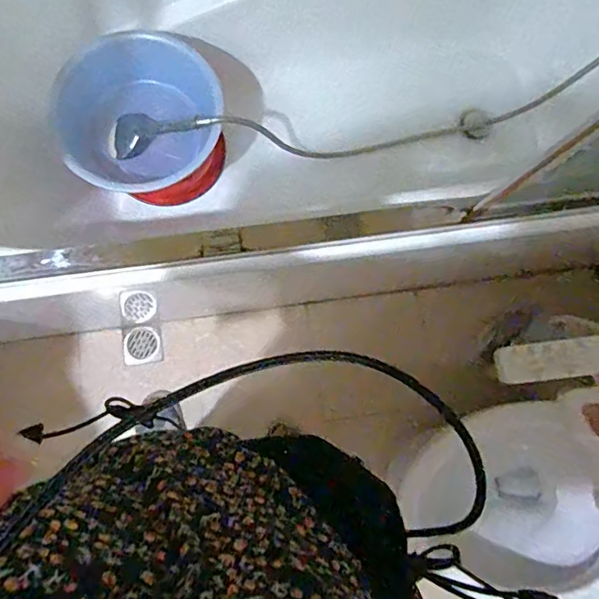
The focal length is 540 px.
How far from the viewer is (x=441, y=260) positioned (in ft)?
5.058

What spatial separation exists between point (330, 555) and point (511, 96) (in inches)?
51.60

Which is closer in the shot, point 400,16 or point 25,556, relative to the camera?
point 25,556

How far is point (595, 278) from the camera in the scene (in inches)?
58.29

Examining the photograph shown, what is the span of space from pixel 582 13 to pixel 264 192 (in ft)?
2.750

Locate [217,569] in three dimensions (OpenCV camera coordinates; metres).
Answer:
(-0.043, 0.136, 0.286)

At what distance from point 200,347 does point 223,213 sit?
37.9 cm

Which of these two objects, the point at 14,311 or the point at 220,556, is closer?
the point at 220,556

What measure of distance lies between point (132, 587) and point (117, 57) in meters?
1.095

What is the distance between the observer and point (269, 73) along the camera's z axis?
131.4 centimetres

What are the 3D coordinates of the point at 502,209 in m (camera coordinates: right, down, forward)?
(0.334, -0.155, 0.931)

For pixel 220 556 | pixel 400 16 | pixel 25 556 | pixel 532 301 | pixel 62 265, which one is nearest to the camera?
pixel 25 556

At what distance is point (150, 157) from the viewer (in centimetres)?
117.9

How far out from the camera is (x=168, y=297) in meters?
1.440

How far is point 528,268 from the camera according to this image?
5.116 feet

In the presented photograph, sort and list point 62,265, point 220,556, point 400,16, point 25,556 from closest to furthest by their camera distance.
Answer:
point 25,556 → point 220,556 → point 62,265 → point 400,16

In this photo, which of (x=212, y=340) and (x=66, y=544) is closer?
(x=66, y=544)

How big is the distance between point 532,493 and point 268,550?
3.513 ft

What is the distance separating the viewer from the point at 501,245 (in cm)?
154.5

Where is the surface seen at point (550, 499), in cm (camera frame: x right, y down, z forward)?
(49.8, 39.5, 119.7)

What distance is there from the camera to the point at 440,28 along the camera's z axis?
1.286 m

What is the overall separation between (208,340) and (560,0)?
1.185 metres

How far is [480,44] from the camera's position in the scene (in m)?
1.320
